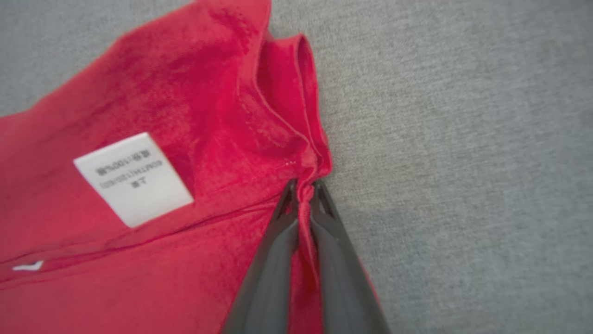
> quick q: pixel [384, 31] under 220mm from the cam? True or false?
True
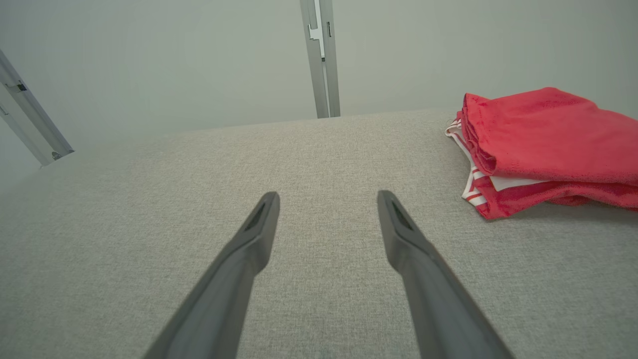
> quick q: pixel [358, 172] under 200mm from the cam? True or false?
False
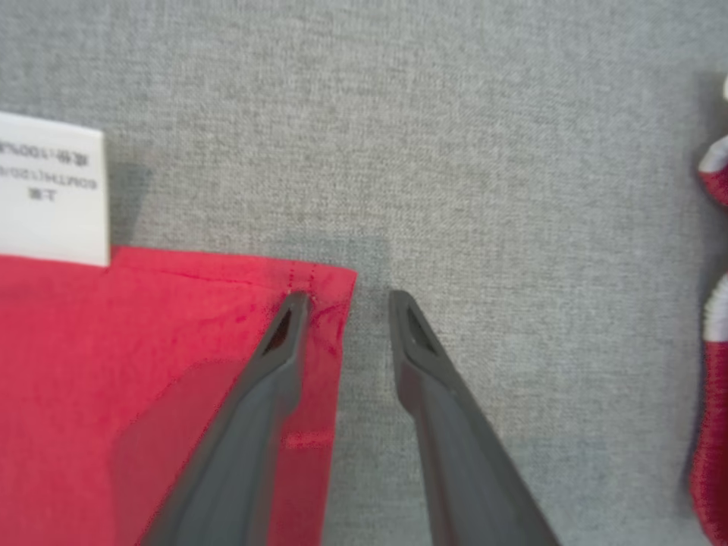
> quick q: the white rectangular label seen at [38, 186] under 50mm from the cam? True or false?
False
